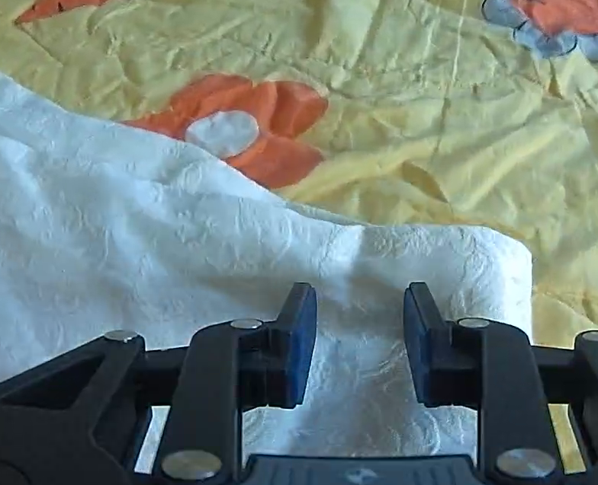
<question>Tell me how far into the scene the surface at x=13, y=97 sits, measured from the camera. Round it.</question>
<answer>10 inches</answer>
<question>What is the true 3D distance from the pants at pixel x=123, y=234 to the surface at x=454, y=425? Round it.</question>
<answer>5 inches</answer>
<question>Tell me how far it is between the surface at x=13, y=97 and the surface at x=405, y=218. Round it.</question>
<answer>7 inches</answer>
<question>Please determine how far apart the surface at x=223, y=260 and the surface at x=139, y=178 are. Round it.</question>
<answer>2 inches</answer>
